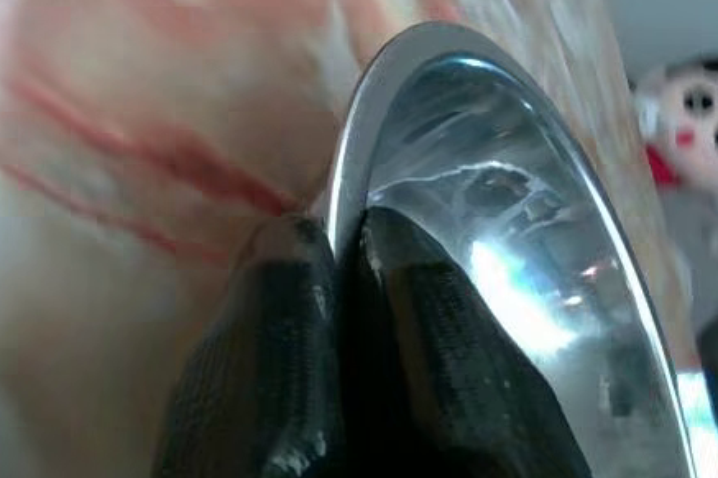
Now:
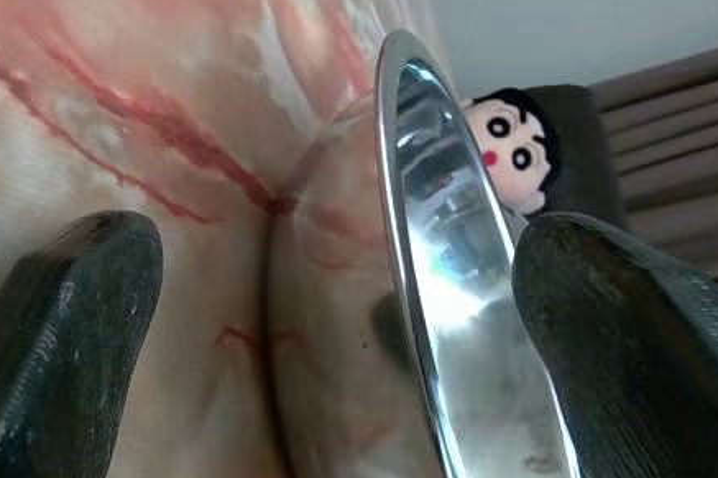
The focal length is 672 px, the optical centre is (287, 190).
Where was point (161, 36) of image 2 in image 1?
[181, 64]
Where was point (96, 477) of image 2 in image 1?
on the gripper
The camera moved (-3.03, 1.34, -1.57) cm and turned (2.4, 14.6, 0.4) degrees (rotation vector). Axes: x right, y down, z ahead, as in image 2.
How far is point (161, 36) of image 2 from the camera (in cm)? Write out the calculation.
Same point in image 1: (181, 64)
Lens distortion: small
With the camera's turn undone = (181, 64) rotated by (-2.4, -14.6, -0.4) degrees = (-5, 86)
Disparity in x = -5 - 161 = -166 px
Pixels from centre = -5 - 287 = -292 px
Depth = (focal length × move right - pixels from centre × move ahead) / disparity = (672 × (-3.03) - (-292) × (-1.57)) / (-166) = (-2036.16 - 458.44) / (-166) = -2494.6 / (-166) = 15.0 cm
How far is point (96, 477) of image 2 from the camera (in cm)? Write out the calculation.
Same point in image 1: it moves with the camera, so can't triangulate
Estimated depth ≈ 8.0 cm
